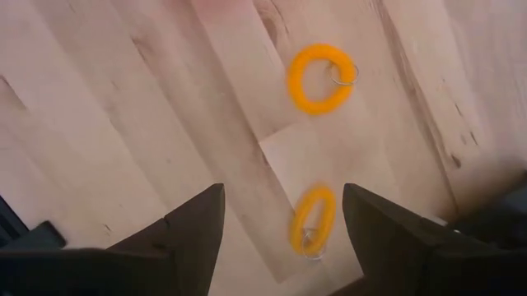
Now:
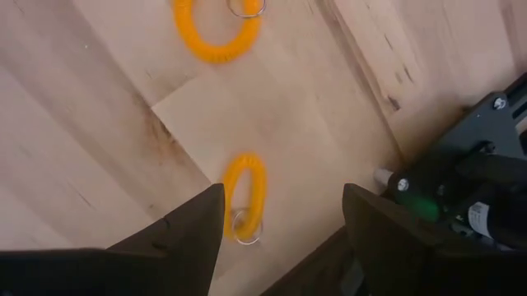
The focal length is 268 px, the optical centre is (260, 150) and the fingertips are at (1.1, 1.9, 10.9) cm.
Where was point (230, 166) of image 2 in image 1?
[308, 195]
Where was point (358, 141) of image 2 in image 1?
[418, 190]
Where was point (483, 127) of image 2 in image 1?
out of view
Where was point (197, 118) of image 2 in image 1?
[290, 154]
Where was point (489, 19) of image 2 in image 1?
out of view
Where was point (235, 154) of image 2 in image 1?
[313, 185]
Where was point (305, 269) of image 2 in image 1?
[355, 291]
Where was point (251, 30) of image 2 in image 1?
[343, 93]
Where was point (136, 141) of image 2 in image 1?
[243, 164]
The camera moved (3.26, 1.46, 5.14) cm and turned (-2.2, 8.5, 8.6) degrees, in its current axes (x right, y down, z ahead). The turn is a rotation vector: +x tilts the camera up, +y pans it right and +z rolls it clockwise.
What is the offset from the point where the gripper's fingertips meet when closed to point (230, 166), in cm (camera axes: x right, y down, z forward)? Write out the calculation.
Same point in image 1: (308, 195)
Lens distortion: small
Without the rotation = (308, 195) rotated by (2.2, -8.5, -8.6) degrees = (273, 179)
Disparity in x = 273 - 230 = 43 px
Pixels from centre = 273 - 260 = 13 px
Depth = (focal length × move right - pixels from centre × move ahead) / disparity = (268 × 3.26 - 13 × 5.14) / 43 = (873.68 - 66.82) / 43 = 806.86 / 43 = 18.8 cm
Right of the camera = (x - centre x) × depth / focal length = (230 - 260) × 18.8 / 268 = -2.1 cm
Down from the camera = (y - centre y) × depth / focal length = (166 - 150) × 18.8 / 268 = 1.1 cm
Offset = (right, down, depth) - fingertips = (-2.1, 1.1, 18.8) - (1.1, 1.9, 10.9) = (-3.2, -0.8, 7.9) cm
Is that point where the fingertips would close? no
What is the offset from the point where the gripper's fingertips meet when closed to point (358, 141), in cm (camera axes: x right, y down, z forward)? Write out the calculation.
Same point in image 1: (418, 190)
Lens distortion: small
Without the rotation = (418, 190) rotated by (2.2, -8.5, -8.6) degrees = (371, 158)
Disparity in y = 158 - 141 = 17 px
Pixels from centre = 158 - 150 = 8 px
Depth = (focal length × move down - pixels from centre × move ahead) / disparity = (268 × 1.46 - 8 × 5.14) / 17 = (391.28 - 41.12) / 17 = 350.16 / 17 = 20.6 cm
Right of the camera = (x - centre x) × depth / focal length = (358 - 260) × 20.6 / 268 = 7.5 cm
Down from the camera = (y - centre y) × depth / focal length = (141 - 150) × 20.6 / 268 = -0.7 cm
Offset = (right, down, depth) - fingertips = (7.5, -0.7, 20.6) - (1.1, 1.9, 10.9) = (6.4, -2.6, 9.7) cm
Is that point where the fingertips would close? no
